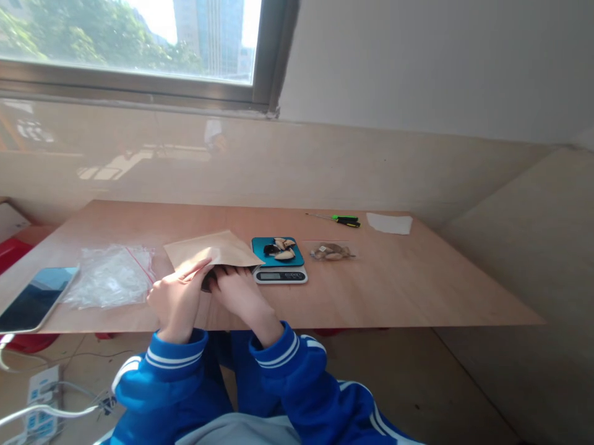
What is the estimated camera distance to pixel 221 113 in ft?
1.58

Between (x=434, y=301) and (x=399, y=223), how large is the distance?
14.82 inches

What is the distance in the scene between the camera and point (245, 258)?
36.7cm

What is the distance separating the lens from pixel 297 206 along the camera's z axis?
30.61 inches

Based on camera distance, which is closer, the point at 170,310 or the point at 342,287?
the point at 170,310

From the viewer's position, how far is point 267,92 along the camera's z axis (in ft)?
1.54

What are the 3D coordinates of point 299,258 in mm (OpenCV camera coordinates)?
(1, 127, 526)

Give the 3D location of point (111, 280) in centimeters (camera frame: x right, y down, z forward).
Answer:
(-39.0, 16.6, 34.0)

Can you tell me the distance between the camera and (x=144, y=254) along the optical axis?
0.42 metres

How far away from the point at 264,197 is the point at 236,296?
0.51 m

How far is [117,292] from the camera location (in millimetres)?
328

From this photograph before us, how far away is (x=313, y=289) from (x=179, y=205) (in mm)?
562

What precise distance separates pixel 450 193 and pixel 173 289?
0.99m

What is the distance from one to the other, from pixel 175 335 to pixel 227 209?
0.54 metres

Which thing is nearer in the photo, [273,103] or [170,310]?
[170,310]

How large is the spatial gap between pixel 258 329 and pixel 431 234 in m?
0.78

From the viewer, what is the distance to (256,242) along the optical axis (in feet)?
1.79

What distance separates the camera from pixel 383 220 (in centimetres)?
83.8

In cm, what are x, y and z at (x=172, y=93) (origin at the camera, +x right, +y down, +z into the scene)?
(-29.3, -40.6, 41.5)

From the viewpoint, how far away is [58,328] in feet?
0.86
